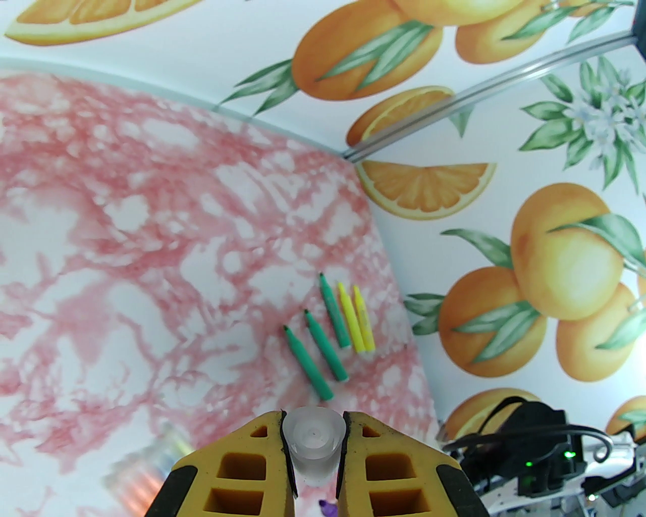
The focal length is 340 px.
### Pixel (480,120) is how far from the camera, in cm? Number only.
67.6

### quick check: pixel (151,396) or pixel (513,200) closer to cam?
pixel (151,396)

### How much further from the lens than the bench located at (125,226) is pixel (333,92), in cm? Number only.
27.7

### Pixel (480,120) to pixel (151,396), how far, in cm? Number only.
81.0

